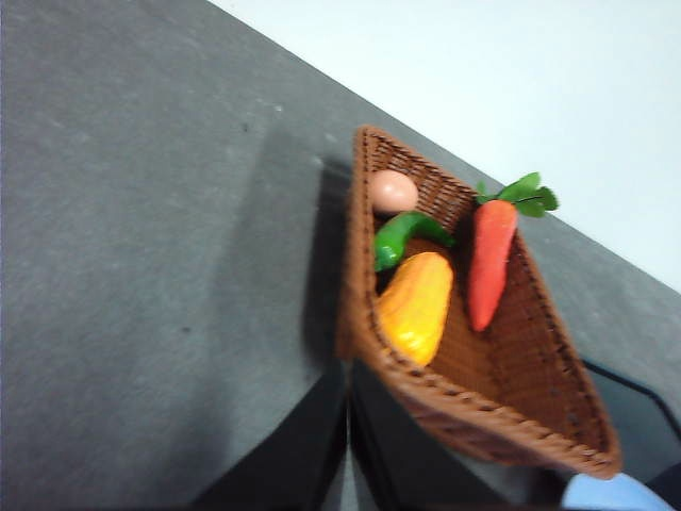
| the green vegetable offset from gripper (L/R) | right 40 mm |
| the red-orange carrot horizontal side vs hand | right |
| jaw tips to the red-orange carrot forward along the tool axis | 298 mm |
| remaining stroke from the jaw tips to the corn | 159 mm |
| Cam-frame end effector up/down to face the brown wicker basket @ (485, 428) | down |
| required lateral move for the corn | right |
| TCP approach distance the green vegetable | 259 mm |
| the brown wicker basket forward offset from fingertips along the approach axis | 96 mm |
